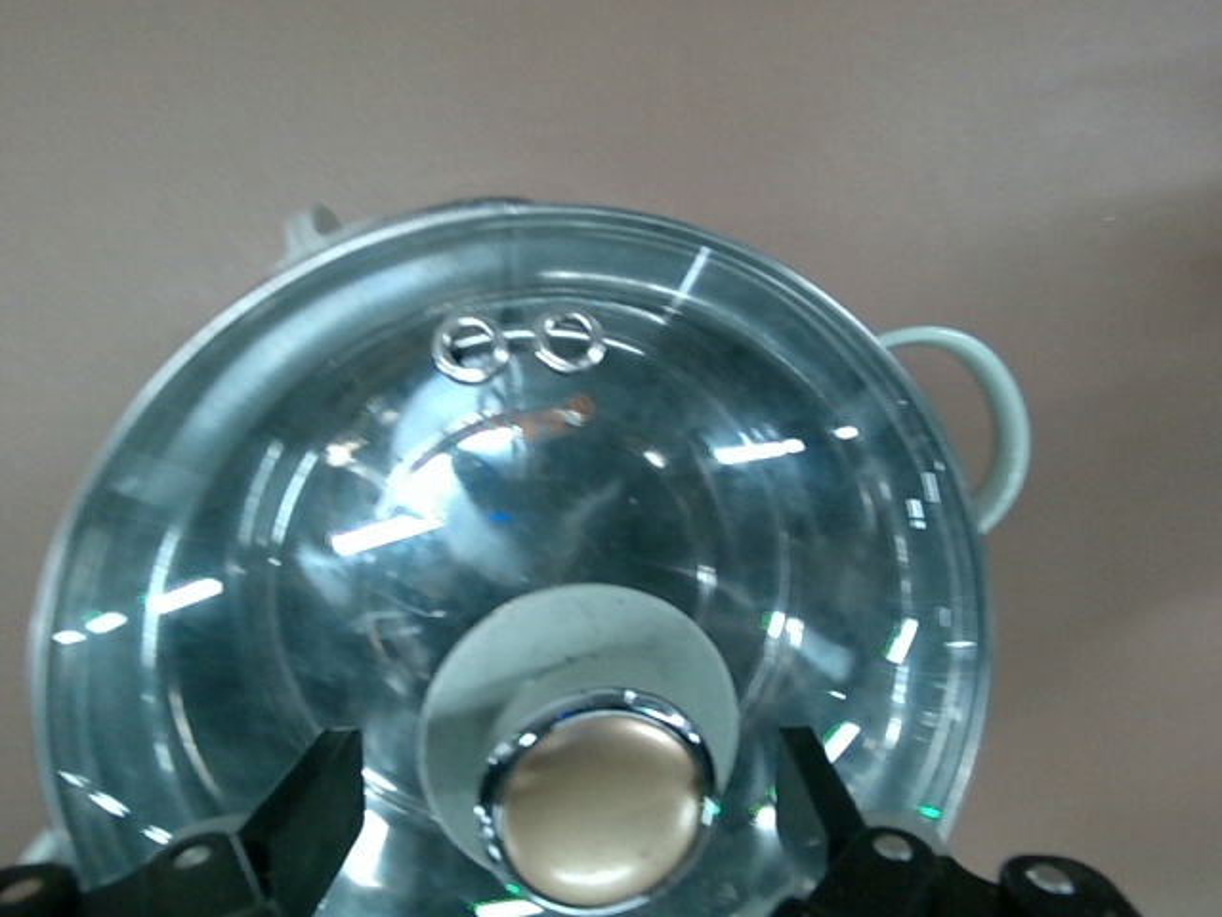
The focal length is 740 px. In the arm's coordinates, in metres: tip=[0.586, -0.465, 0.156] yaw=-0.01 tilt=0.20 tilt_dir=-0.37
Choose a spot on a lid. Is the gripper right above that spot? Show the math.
Lid: at (489, 402)
Going straight down, the gripper lands at: (570, 746)
Error right in the picture ≈ -0.013 m
Error up in the picture ≈ 0.074 m
Picture right, in the arm's axes = (cos(yaw), sin(yaw)) = (cos(-0.01), sin(-0.01)) = (1.000, -0.010)
Picture up, in the arm's axes = (-sin(yaw), cos(yaw)) = (0.010, 1.000)
Move = error right × picture right + error up × picture up = -0.013 × (1.000, -0.010) + 0.074 × (0.010, 1.000) = (-0.012, 0.074) m
Goal = tip + move = (0.586, -0.465) + (-0.012, 0.074) = (0.574, -0.391) m
Distance to move = √((-0.012)² + 0.074²) = 0.075 m
Lined up (within 0.02 m)? 0.075 ≥ 0.02, so no
